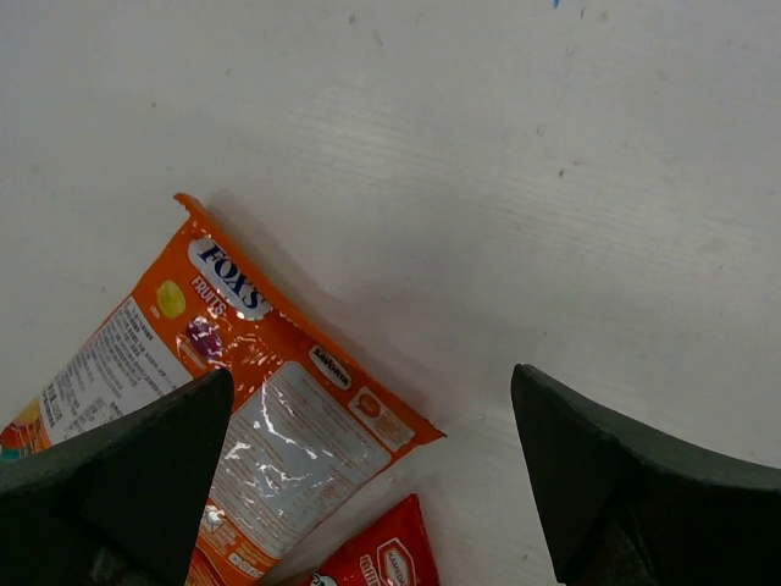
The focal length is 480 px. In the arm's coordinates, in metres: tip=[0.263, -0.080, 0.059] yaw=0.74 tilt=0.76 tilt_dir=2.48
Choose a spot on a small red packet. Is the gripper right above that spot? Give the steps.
Small red packet: at (378, 562)
Spot straight below the gripper: (396, 343)
Gap right in the image ≈ -0.003 m
Gap up in the image ≈ -0.085 m
Image right, in the arm's axes = (cos(yaw), sin(yaw)) = (cos(0.74), sin(0.74)) = (0.738, 0.674)
Image up, in the arm's axes = (-sin(yaw), cos(yaw)) = (-0.674, 0.738)
Move = gap right × image right + gap up × image up = -0.003 × (0.738, 0.674) + (-0.085) × (-0.674, 0.738) = (0.055, -0.065) m
New position = tip + move = (0.263, -0.080) + (0.055, -0.065) = (0.318, -0.145) m
Length of the move = √(0.055² + (-0.065)²) = 0.085 m
Lined up (within 0.02 m)? 0.085 ≥ 0.02, so no
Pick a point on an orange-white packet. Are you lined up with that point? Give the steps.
Orange-white packet: at (256, 391)
Spot straight below the gripper: (396, 343)
Gap right in the image ≈ -0.052 m
Gap up in the image ≈ -0.017 m
Image right, in the arm's axes = (cos(yaw), sin(yaw)) = (cos(0.74), sin(0.74)) = (0.738, 0.674)
Image up, in the arm's axes = (-sin(yaw), cos(yaw)) = (-0.674, 0.738)
Move = gap right × image right + gap up × image up = -0.052 × (0.738, 0.674) + (-0.017) × (-0.674, 0.738) = (-0.027, -0.048) m
New position = tip + move = (0.263, -0.080) + (-0.027, -0.048) = (0.236, -0.128) m
Length of the move = √((-0.027)² + (-0.048)²) = 0.055 m
Lined up (within 0.02 m)? 0.055 ≥ 0.02, so no
